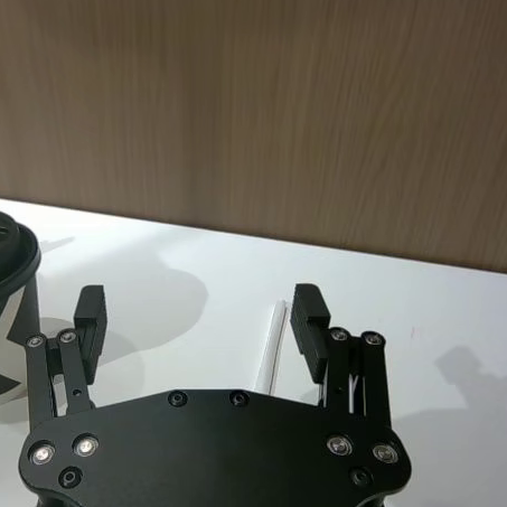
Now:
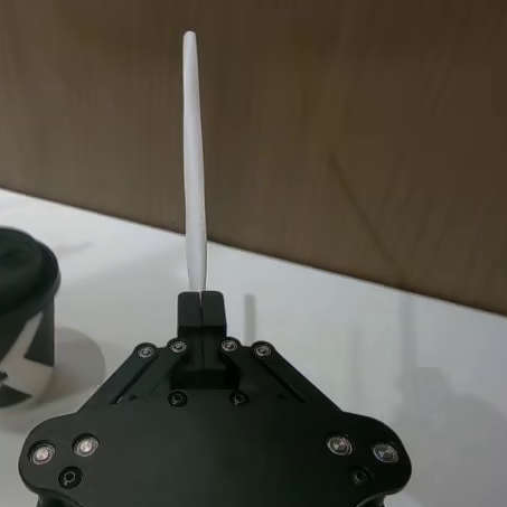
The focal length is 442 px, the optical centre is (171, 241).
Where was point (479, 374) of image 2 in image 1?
[470, 327]
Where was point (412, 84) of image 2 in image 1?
[375, 46]
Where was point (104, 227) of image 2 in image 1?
[85, 222]
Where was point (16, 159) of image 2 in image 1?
out of view
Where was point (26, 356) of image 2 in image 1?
[10, 336]
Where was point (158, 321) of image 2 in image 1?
[145, 304]
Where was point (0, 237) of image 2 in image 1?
out of view
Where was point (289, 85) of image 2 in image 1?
[256, 59]
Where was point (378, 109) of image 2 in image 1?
[345, 74]
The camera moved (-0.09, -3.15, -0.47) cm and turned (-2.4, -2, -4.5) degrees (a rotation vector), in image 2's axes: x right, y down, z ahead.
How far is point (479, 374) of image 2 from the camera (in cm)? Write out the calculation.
In image 1: (470, 327)
Lens distortion: small
Corrected for the turn = (470, 327) rotated by (2.4, 2, 4.5) degrees = (483, 334)
Shift in y = 334 - 374 = -40 px
Pixels from centre = 334 - 241 = 93 px
Depth = (focal length · move down - pixels from centre · move ahead) / shift = (442 · (-3.15) - 93 · (-0.47)) / (-40) = (-1392.3 - (-43.71)) / (-40) = -1348.59 / (-40) = 33.7 cm
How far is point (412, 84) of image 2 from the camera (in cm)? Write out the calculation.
In image 1: (375, 46)
Lens distortion: small
Corrected for the turn = (375, 46) rotated by (2.4, 2, 4.5) degrees = (414, 38)
Shift in y = 38 - 84 = -46 px
Pixels from centre = 38 - 241 = -203 px
Depth = (focal length · move down - pixels from centre · move ahead) / shift = (442 · (-3.15) - (-203) · (-0.47)) / (-46) = (-1392.3 - 95.41) / (-46) = -1487.71 / (-46) = 32.3 cm
